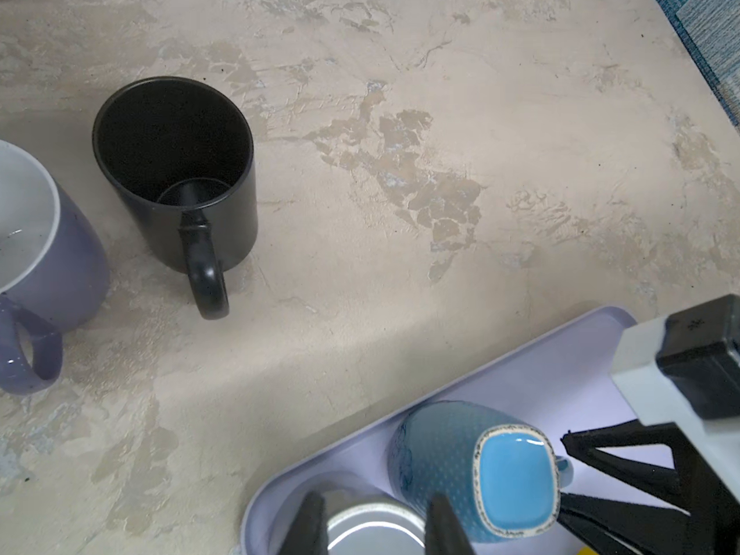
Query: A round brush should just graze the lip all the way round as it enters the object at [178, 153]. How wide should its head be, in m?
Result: 0.077 metres
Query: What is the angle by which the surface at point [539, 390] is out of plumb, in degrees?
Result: 88 degrees
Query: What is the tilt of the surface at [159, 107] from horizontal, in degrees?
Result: 85 degrees
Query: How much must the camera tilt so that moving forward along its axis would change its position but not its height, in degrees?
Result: 65 degrees
